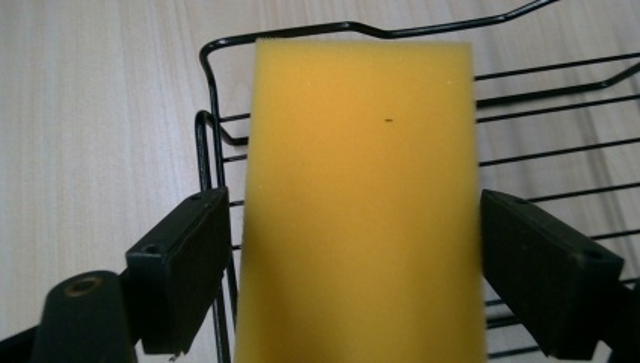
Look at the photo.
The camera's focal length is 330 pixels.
Question: Now determine: the point at (610, 180) or the sponge at (363, 197), which is farther from the camera?
Answer: the point at (610, 180)

Question: depth from camera for the point at (222, 250)
I need it in inches.
Answer: 3.3 inches

Question: Please verify whether the lens is less than 2 inches from the point at (283, 345). (yes/no)
Answer: no

Question: Give the range difference of the point at (106, 58) relative to the point at (289, 239). I need it in inches.
Answer: 3.9 inches

Question: Depth reading at the point at (52, 111)? I need it in inches.
Answer: 6.9 inches

Question: The point at (480, 76) is how far from the camera? I need it in inches.
Answer: 6.8 inches

